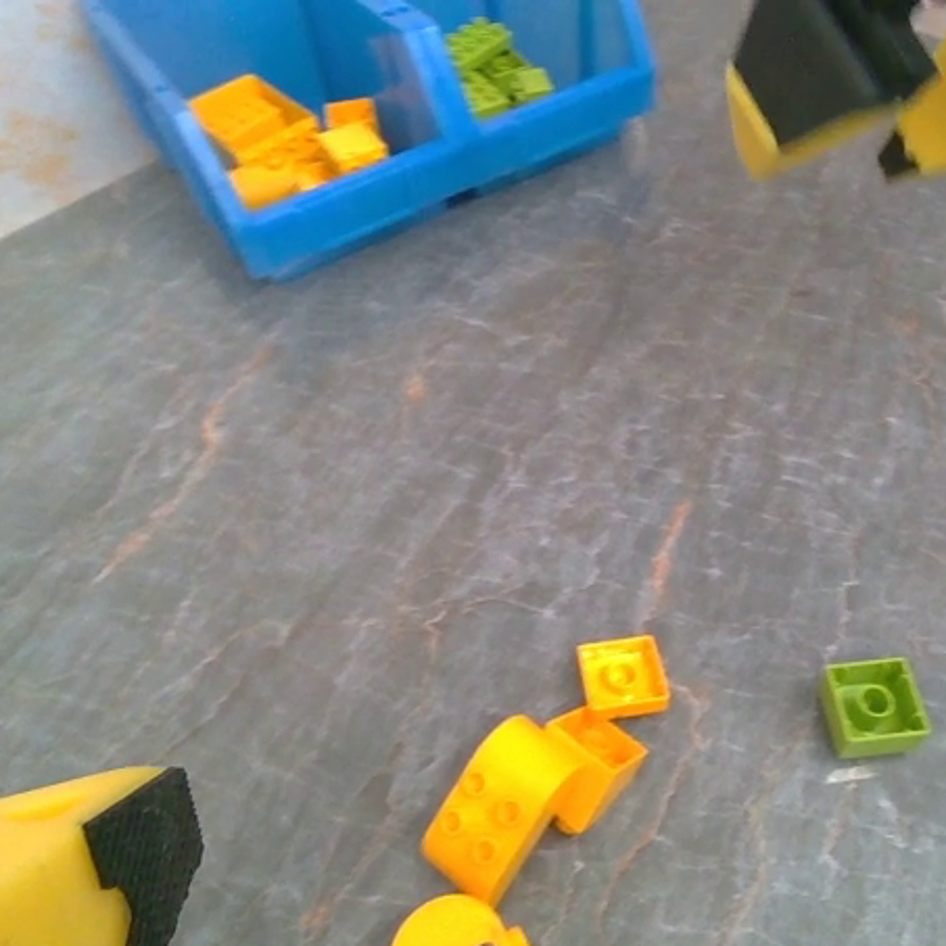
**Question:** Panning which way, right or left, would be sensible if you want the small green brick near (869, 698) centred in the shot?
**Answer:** right

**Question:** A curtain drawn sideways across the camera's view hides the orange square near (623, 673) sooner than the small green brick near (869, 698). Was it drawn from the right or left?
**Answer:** left

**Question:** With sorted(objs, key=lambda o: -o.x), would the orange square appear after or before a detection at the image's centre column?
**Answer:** before

